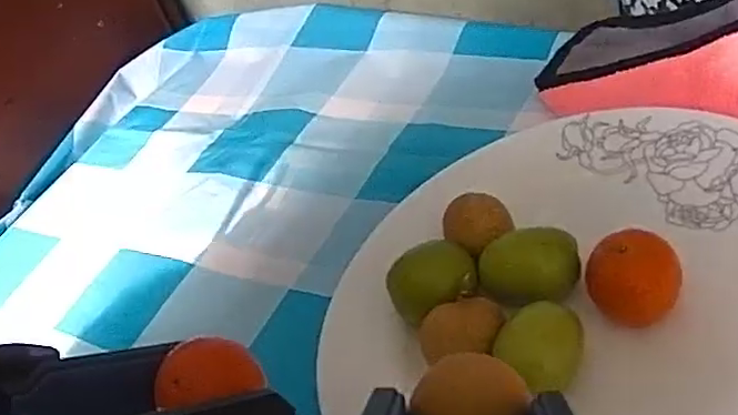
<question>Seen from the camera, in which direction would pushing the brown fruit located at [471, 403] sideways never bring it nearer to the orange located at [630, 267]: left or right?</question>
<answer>left</answer>
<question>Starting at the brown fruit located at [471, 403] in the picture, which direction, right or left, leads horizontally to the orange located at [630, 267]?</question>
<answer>right</answer>
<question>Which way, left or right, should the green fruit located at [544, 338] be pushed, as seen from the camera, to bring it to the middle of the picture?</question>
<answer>left</answer>
